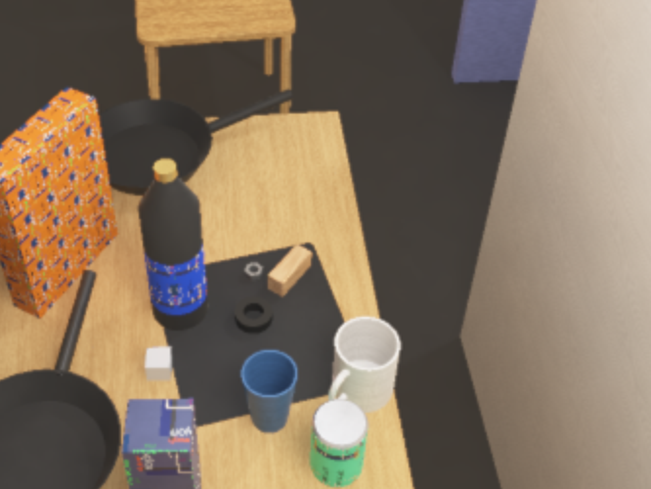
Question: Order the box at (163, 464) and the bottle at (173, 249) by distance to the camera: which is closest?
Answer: the box

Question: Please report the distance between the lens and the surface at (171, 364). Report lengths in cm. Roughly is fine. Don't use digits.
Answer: one hundred forty-three centimetres

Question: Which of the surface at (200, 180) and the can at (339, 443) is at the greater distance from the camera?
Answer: the surface at (200, 180)

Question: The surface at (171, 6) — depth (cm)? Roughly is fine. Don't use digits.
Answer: two hundred sixty-four centimetres

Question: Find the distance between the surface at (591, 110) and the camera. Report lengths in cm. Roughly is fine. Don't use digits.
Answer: one hundred fifty-two centimetres

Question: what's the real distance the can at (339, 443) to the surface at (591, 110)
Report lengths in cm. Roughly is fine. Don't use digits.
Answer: sixty-eight centimetres

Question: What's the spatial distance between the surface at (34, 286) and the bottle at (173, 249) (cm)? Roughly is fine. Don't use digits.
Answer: twenty-five centimetres

